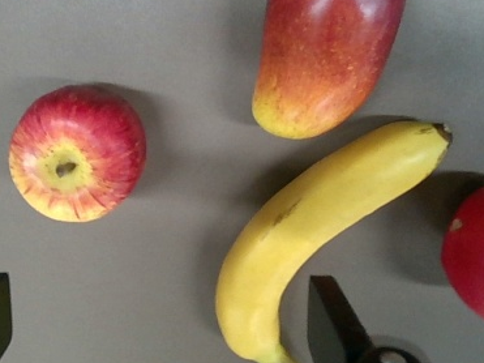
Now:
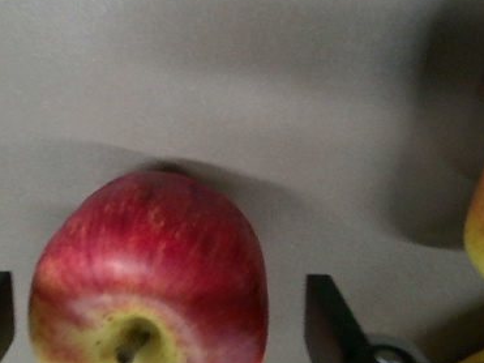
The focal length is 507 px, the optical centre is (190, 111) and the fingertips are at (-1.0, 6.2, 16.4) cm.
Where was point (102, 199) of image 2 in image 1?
[46, 94]
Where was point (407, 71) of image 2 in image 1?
[219, 20]
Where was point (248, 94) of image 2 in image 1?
[132, 40]
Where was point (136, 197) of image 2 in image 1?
[63, 90]
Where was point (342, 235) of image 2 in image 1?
[195, 121]
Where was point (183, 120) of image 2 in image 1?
[96, 59]
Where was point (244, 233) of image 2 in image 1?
[125, 107]
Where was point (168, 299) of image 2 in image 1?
[79, 133]
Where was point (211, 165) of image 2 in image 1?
[116, 84]
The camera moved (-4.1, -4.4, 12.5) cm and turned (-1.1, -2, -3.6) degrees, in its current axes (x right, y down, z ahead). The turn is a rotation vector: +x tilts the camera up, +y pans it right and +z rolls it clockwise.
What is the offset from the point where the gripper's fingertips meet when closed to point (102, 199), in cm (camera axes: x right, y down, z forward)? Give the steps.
In image 1: (46, 94)
Lens distortion: small
Without the rotation = (46, 94) rotated by (1.1, 2, 3.6) degrees = (66, 76)
Parallax in y = 76 − 199 = -123 px
Pixels from centre = 76 − 111 = -35 px
Depth = (focal length × move down − pixels from centre × move ahead) ÷ parallax = (507 × (-4.4) − (-35) × 12.5) ÷ (-123) = (-2230.8 − (-437.5)) ÷ (-123) = -1793.3 ÷ (-123) = 14.6 cm
Right of the camera = (x − centre x) × depth ÷ focal length = (102 − 190) × 14.6 ÷ 507 = -2.5 cm
Down from the camera = (y − centre y) × depth ÷ focal length = (199 − 111) × 14.6 ÷ 507 = 2.5 cm
Offset = (right, down, depth) − fingertips = (-2.5, 2.5, 14.6) − (-1.0, 6.2, 16.4) = (-1.5, -3.7, -1.8) cm
Between the fingers? no
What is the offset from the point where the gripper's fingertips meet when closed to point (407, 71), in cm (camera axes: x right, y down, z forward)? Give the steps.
In image 1: (219, 20)
Lens distortion: small
Without the rotation = (219, 20) rotated by (1.1, 2, 3.6) degrees = (243, 12)
Parallax in x = 243 − 407 = -164 px
Pixels from centre = 243 − 190 = 53 px
Depth = (focal length × move right − pixels from centre × move ahead) ÷ parallax = (507 × (-4.1) − 53 × 12.5) ÷ (-164) = (-2078.7 − 662.5) ÷ (-164) = -2741.2 ÷ (-164) = 16.7 cm
Right of the camera = (x − centre x) × depth ÷ focal length = (407 − 190) × 16.7 ÷ 507 = 7.1 cm
Down from the camera = (y − centre y) × depth ÷ focal length = (71 − 111) × 16.7 ÷ 507 = -1.3 cm
Offset = (right, down, depth) − fingertips = (7.1, -1.3, 16.7) − (-1.0, 6.2, 16.4) = (8.1, -7.5, 0.3) cm
Between the fingers? no
